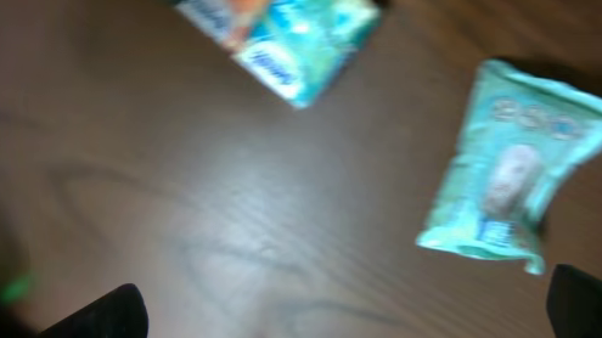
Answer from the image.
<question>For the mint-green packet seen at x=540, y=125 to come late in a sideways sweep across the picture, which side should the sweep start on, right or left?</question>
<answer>Left</answer>
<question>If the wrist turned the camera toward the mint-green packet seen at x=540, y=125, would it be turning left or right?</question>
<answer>Right</answer>
